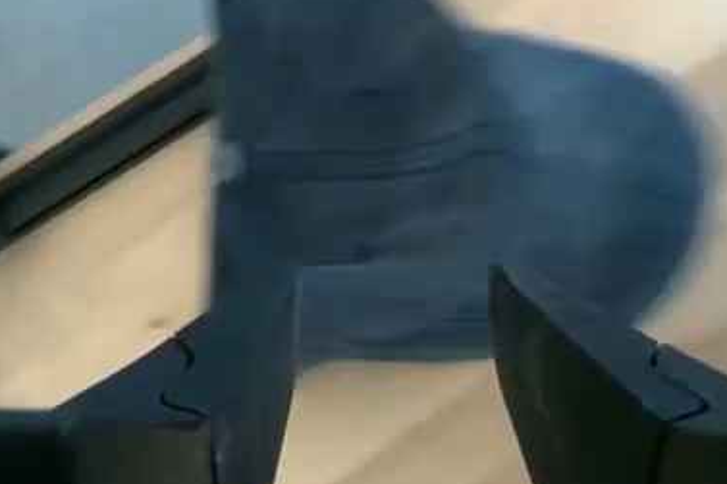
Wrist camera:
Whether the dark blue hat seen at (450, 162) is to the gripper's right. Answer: Yes.
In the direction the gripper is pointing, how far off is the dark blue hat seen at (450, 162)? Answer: Looks like 11.0 centimeters.
